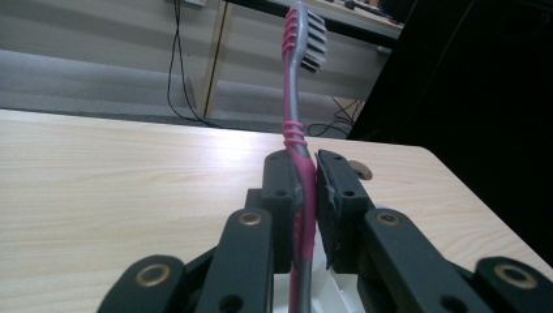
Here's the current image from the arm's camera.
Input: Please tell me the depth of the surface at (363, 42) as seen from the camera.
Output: 1.56 m
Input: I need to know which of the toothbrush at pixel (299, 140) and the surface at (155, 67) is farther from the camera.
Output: The surface at (155, 67)
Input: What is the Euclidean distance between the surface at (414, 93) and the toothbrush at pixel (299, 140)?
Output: 1.44 m
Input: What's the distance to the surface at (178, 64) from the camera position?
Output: 1.34 m
